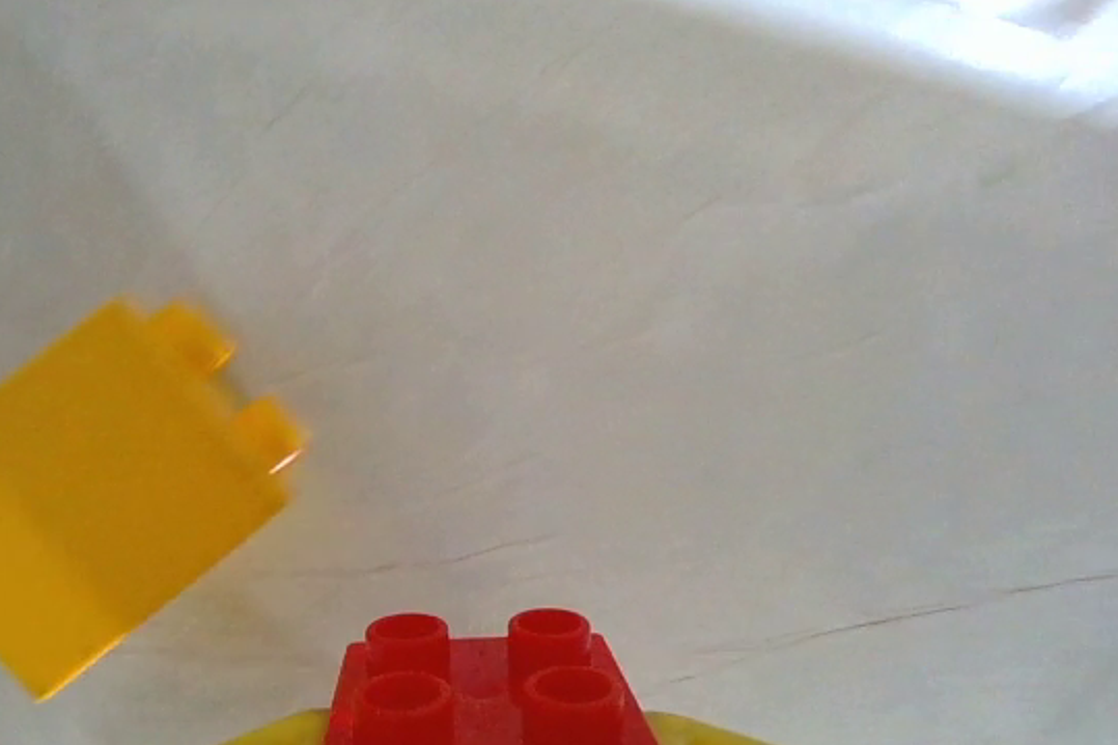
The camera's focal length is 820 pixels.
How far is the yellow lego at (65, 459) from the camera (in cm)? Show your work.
Physical size ≈ 3.1 cm
Edges: (4, 382), (174, 594)
Size in pixels = √((174 − 4)² + (594 − 382)²) = 272 px
Depth = focal length × physical size / size in pixels = 820 × 3.1 / 272 = 9.3 cm
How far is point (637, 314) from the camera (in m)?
0.139
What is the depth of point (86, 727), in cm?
12.7
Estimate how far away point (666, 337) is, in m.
0.141
